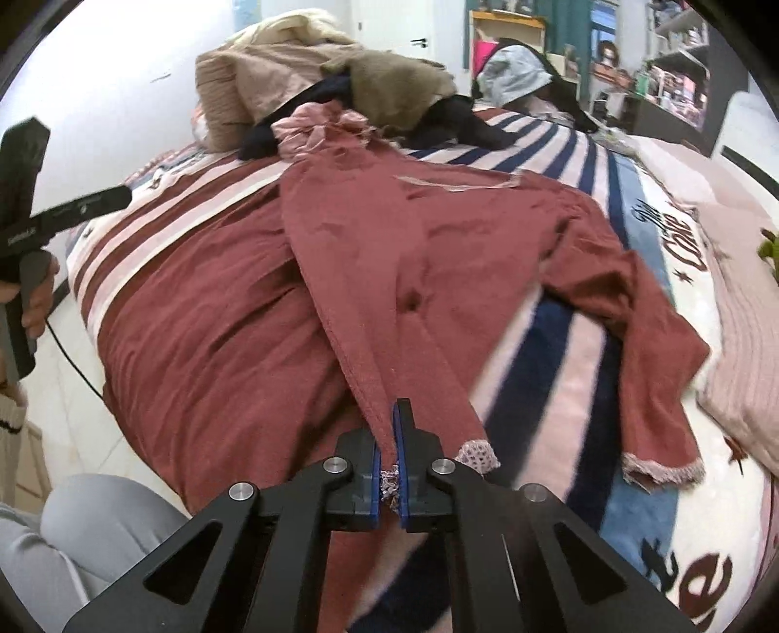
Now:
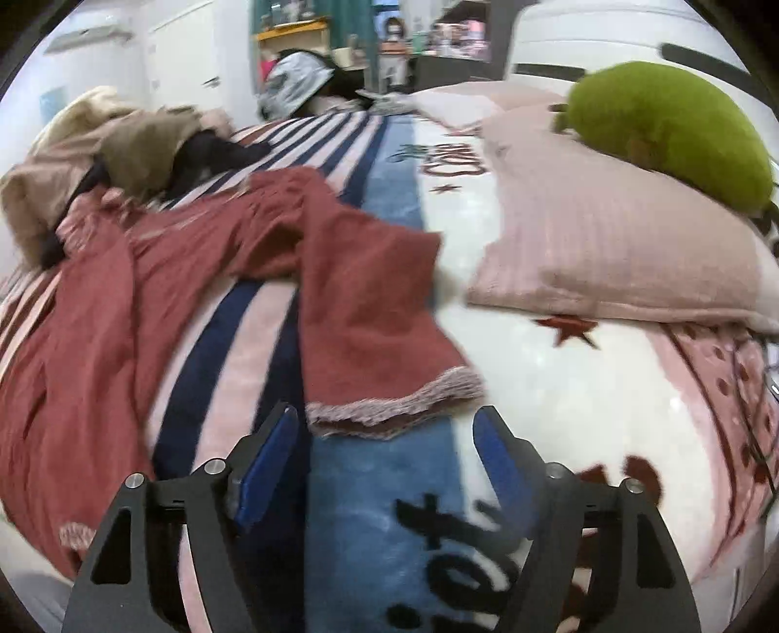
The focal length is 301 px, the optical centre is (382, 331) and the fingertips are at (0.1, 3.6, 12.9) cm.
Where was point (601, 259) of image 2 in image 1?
[771, 414]
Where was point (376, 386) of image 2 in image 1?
[661, 453]
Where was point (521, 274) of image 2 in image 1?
[731, 400]
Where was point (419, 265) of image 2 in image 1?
[694, 366]
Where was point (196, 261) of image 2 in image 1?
[502, 249]
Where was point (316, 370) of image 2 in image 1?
[631, 424]
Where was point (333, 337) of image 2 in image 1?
[642, 400]
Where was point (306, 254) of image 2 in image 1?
[636, 317]
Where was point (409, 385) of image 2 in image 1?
[676, 460]
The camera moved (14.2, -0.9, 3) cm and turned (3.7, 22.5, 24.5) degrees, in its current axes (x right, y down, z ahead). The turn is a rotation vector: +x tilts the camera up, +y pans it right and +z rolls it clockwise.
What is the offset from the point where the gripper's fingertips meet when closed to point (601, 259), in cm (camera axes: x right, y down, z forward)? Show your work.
In image 1: (771, 414)
Lens distortion: too large to triangulate
Depth by eye ≈ 16.2 cm
Right of the camera ≈ 15.1 cm
Down from the camera ≈ -4.9 cm
Offset = (right, down, depth) - fingertips = (15.1, -4.9, 16.2) - (0.1, 3.6, 12.9) = (15.0, -8.5, 3.3) cm
Would the fingertips close on that exact spot? no
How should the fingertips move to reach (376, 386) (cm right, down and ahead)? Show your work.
In image 1: (661, 453)
Lens distortion: too large to triangulate
Depth by eye ≈ 14.5 cm
Right of the camera = (x - centre x) · depth / focal length = (376 - 382) · 14.5 / 301 = -0.3 cm
Down from the camera = (y - centre y) · depth / focal length = (386 - 331) · 14.5 / 301 = 2.6 cm
Offset = (right, down, depth) - fingertips = (-0.3, 2.6, 14.5) - (0.1, 3.6, 12.9) = (-0.4, -1.0, 1.6) cm
Would the fingertips close on that exact spot? no
